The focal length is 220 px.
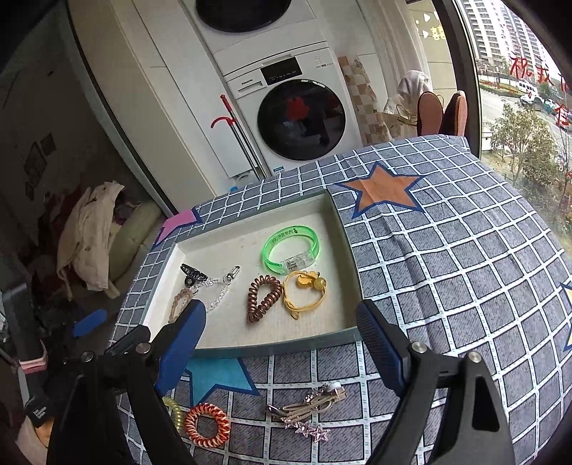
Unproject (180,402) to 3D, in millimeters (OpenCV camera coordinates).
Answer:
(-116, 184, 187)

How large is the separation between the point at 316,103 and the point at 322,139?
0.221 meters

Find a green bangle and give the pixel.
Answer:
(291,249)

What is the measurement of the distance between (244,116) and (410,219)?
1.122m

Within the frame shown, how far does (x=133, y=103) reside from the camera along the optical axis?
0.704 meters

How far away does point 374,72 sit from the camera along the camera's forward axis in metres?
0.931

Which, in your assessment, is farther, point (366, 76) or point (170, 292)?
point (366, 76)

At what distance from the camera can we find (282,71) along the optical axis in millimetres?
887

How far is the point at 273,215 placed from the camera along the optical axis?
1.104ft

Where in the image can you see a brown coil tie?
(264, 298)

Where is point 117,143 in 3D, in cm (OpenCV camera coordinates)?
(-85.8, -53.5, 83.8)

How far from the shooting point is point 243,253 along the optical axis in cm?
32.5

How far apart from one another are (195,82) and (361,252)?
126.9cm

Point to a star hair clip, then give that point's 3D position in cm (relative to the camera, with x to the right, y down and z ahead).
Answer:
[311,411], at (2.6, 13.8, 14.2)

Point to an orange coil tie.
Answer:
(207,424)

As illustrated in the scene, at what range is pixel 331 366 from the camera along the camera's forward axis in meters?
0.171

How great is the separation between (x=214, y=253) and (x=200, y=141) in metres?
0.991

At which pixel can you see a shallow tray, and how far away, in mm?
(272, 349), 183 mm

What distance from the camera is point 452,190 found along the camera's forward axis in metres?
0.249

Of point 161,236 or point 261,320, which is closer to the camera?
point 261,320

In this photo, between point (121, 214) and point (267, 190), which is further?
point (121, 214)

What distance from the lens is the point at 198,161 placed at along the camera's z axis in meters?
0.999
